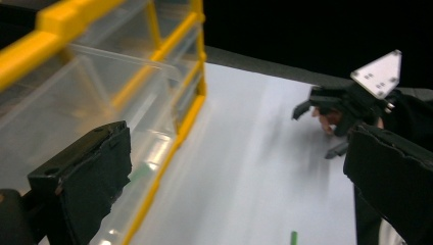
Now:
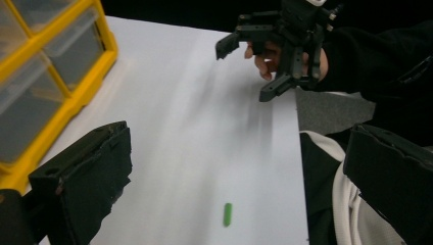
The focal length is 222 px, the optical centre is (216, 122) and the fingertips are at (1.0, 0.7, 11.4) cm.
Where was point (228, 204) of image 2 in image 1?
[294, 232]
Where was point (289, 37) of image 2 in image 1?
[352, 110]
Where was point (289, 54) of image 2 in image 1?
[350, 121]
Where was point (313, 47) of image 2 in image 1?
[372, 119]
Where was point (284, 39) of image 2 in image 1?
[347, 110]
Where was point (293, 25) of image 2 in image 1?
[356, 102]
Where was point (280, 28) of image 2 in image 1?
[345, 102]
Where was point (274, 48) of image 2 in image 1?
[336, 110]
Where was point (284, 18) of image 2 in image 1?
[349, 95]
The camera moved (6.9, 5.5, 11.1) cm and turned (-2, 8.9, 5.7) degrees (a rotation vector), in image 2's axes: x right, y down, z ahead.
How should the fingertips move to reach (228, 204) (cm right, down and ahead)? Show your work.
Match in image 1: (294, 232)
Lens distortion: small
With the camera's turn undone = (294, 232) rotated by (2, -8.9, -5.7) degrees = (266, 212)
Parallax in x = 266 - 228 = 38 px
Pixels from centre = 266 - 216 = 50 px
Depth = (focal length * move right - pixels from centre * move ahead) / parallax = (222 * 6.9 - 50 * 11.1) / 38 = (1531.8 - 555) / 38 = 976.8 / 38 = 25.7 cm
Right of the camera = (x - centre x) * depth / focal length = (228 - 216) * 25.7 / 222 = 1.4 cm
Down from the camera = (y - centre y) * depth / focal length = (204 - 122) * 25.7 / 222 = 9.5 cm
From the fingertips = (right, down, depth) - fingertips = (1.4, 9.5, 25.7) - (1.0, 0.7, 11.4) = (0.4, 8.8, 14.3) cm
If I closed now, would that point be between the fingertips? no
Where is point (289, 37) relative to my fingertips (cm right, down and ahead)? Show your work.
Match in image 1: (352, 110)
Lens distortion: small
With the camera's turn undone = (352, 110) rotated by (2, -8.9, -5.7) degrees = (307, 93)
Parallax in y = 93 - 37 = 56 px
Pixels from centre = 93 - 122 = -29 px
Depth = (focal length * move down - pixels from centre * move ahead) / parallax = (222 * 5.5 - (-29) * 11.1) / 56 = (1221 - (-321.9)) / 56 = 1542.9 / 56 = 27.6 cm
Right of the camera: about 9.1 cm
Down from the camera: about -10.7 cm
From the fingertips = (right, down, depth) - fingertips = (9.1, -10.7, 27.6) - (1.0, 0.7, 11.4) = (8.1, -11.4, 16.2) cm
If I closed now, would that point be between the fingertips? no
